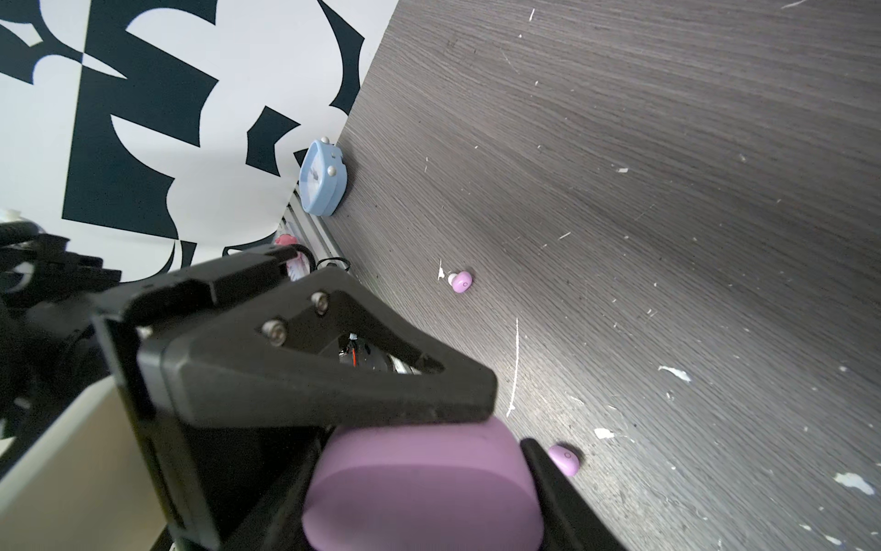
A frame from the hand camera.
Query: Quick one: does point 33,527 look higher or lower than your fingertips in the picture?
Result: lower
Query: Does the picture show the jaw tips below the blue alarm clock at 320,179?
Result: yes
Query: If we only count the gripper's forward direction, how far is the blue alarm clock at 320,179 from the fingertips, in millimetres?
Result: 397 millimetres
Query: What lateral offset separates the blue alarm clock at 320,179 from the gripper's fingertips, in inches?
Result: left: 5.6 inches
